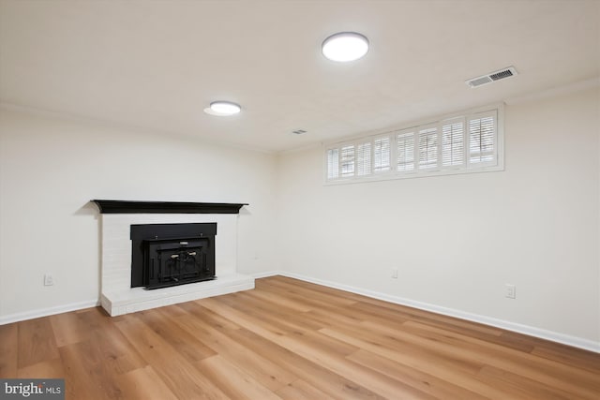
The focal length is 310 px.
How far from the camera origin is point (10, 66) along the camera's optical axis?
2475 mm

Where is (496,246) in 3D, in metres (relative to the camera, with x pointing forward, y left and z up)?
(3.28, -2.05, -0.49)

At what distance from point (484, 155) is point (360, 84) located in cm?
165

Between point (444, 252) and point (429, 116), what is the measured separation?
5.36 feet

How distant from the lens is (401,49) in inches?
87.4

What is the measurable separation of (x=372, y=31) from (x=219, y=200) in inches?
150

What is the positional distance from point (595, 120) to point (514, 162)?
682mm

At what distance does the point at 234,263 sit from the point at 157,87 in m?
3.13

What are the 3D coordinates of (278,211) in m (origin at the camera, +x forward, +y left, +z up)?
(5.98, 0.40, -0.21)

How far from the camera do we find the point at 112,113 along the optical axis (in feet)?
12.2

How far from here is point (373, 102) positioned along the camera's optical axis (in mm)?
3320

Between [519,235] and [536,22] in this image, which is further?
[519,235]

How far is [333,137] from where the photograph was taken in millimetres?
4863

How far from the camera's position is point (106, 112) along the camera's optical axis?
12.1 ft

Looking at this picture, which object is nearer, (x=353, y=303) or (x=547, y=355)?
(x=547, y=355)

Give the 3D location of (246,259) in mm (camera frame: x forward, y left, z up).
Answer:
(5531, 952, -1043)

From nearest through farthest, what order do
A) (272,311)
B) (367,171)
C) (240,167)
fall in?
(272,311) → (367,171) → (240,167)

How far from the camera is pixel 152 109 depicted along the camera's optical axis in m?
3.54

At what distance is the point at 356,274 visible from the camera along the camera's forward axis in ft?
15.2

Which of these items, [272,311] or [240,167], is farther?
[240,167]

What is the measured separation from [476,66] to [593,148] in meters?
1.34

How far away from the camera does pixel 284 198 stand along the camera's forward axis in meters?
5.88

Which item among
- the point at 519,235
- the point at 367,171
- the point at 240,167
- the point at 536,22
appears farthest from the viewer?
the point at 240,167
